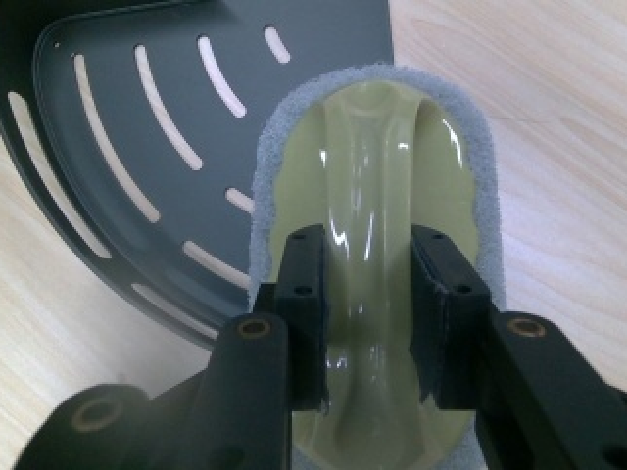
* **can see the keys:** N.
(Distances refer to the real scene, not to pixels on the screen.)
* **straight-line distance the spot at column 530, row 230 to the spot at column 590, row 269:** 0.038 m.
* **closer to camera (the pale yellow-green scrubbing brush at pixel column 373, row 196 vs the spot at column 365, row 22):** The pale yellow-green scrubbing brush at pixel column 373, row 196.
